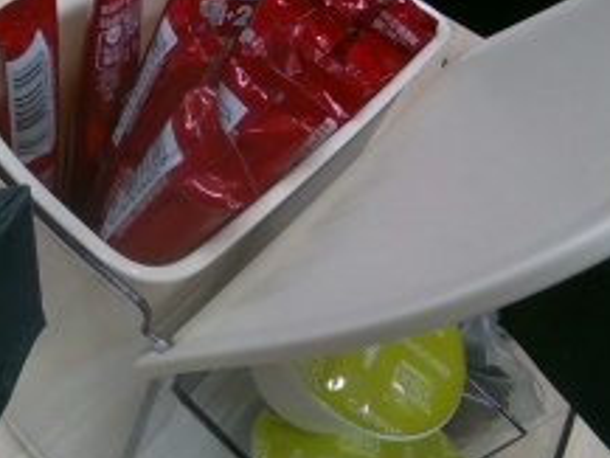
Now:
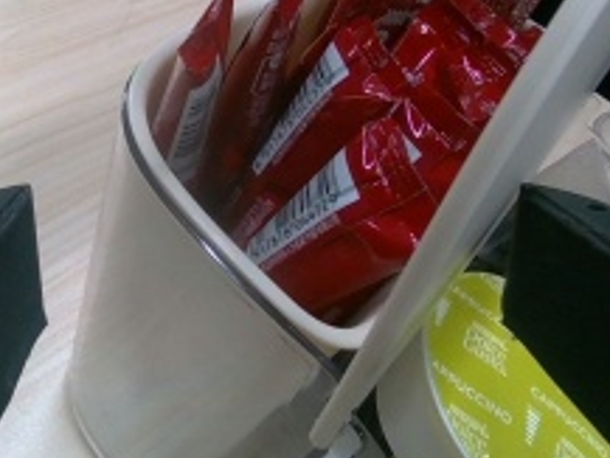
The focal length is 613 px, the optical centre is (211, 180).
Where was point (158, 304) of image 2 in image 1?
hidden
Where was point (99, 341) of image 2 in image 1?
out of view
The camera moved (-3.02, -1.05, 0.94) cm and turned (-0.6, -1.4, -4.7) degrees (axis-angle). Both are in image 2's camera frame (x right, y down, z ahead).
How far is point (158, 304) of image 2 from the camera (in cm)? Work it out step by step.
Match in image 1: hidden, so can't triangulate
Depth by eye: about 12.9 cm
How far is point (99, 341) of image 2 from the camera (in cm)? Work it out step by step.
Match in image 1: out of view, so can't triangulate
Depth by eye: about 16.6 cm
